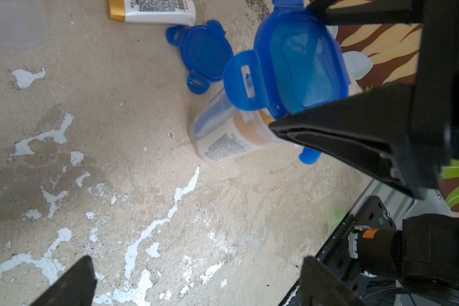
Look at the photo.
the white bottle @ [230, 144] left/right from fingers: 0.033 meters to the right
tool tip to the white bottle @ [230, 144] along axis: 0.149 meters
